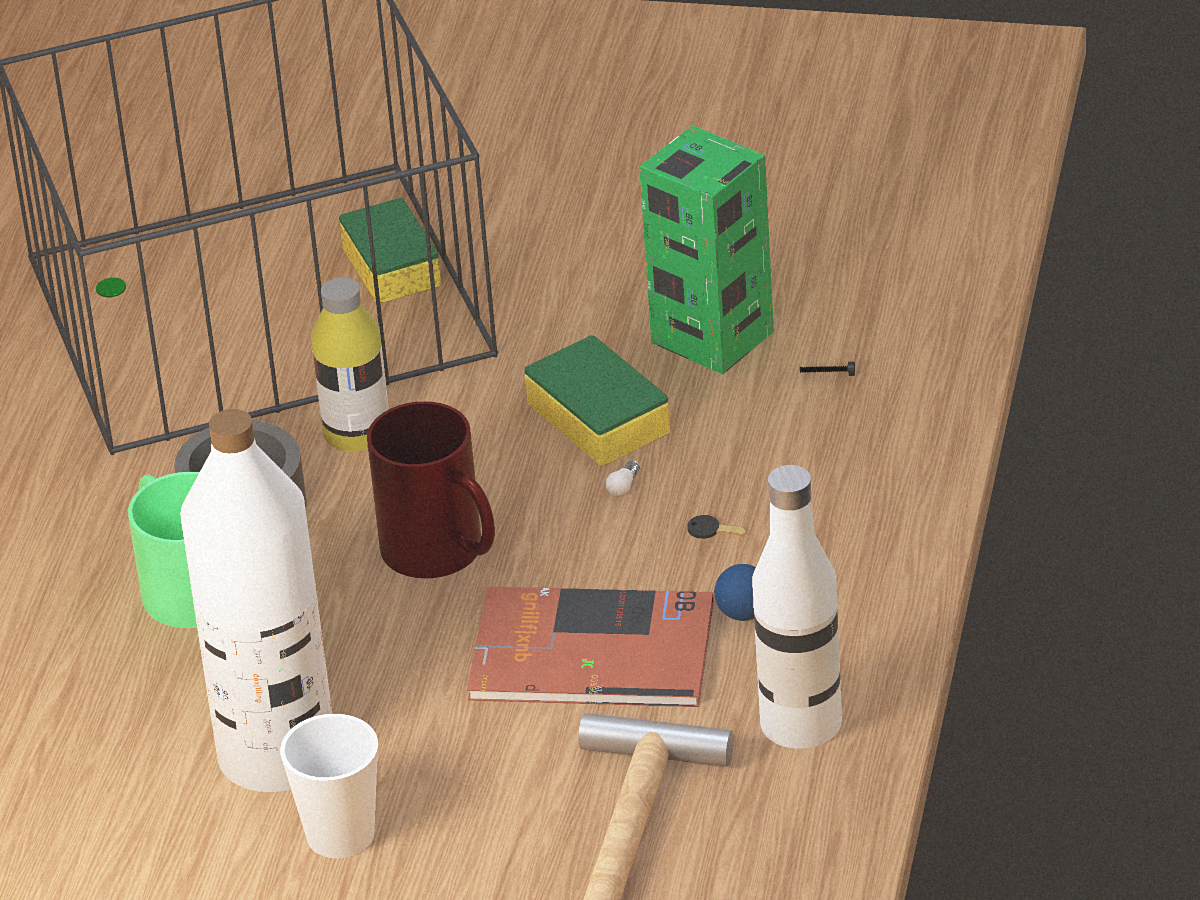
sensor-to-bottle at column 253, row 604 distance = 11.2ft.
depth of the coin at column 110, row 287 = 13.2ft.
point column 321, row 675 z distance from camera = 11.5ft.
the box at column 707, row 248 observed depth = 12.5ft.
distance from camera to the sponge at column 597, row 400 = 12.5ft.
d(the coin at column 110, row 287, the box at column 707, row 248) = 1.8ft.
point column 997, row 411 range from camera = 12.5ft.
